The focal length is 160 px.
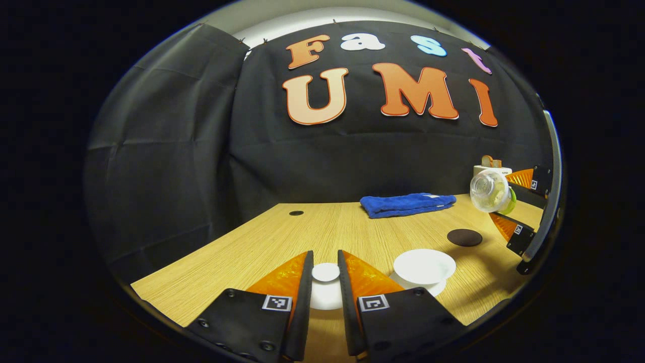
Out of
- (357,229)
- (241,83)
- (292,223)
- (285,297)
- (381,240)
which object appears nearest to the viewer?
(285,297)

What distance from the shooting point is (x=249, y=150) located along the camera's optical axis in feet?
2.50

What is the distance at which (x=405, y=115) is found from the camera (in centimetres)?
56.5

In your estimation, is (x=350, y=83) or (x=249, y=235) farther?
(x=350, y=83)

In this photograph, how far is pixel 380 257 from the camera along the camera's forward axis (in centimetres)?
28.9

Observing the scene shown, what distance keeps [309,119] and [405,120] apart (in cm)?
43.2

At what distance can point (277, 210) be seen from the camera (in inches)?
26.45

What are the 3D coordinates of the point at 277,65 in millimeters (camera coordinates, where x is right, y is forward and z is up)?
(-262, 679, 786)

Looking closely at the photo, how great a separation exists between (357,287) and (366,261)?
0.23m

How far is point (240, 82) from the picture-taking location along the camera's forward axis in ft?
2.30

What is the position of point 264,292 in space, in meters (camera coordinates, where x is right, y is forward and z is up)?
(-0.035, 0.072, -0.075)

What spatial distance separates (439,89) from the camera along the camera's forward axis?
0.47m

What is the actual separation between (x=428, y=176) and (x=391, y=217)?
0.30m

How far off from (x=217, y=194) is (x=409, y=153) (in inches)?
32.70

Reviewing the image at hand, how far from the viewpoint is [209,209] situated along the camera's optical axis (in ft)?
1.69

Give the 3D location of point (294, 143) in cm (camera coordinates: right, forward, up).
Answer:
(-13.0, 72.2, 21.2)

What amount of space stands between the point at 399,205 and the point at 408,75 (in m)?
0.68

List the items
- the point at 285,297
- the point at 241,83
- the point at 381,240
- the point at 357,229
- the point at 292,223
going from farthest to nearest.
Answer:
1. the point at 241,83
2. the point at 292,223
3. the point at 357,229
4. the point at 381,240
5. the point at 285,297

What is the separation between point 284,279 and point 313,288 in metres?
0.02

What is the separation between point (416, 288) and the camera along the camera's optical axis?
2.44 inches

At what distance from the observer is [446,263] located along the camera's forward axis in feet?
0.47

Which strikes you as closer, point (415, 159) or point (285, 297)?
point (285, 297)

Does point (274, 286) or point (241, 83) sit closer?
point (274, 286)
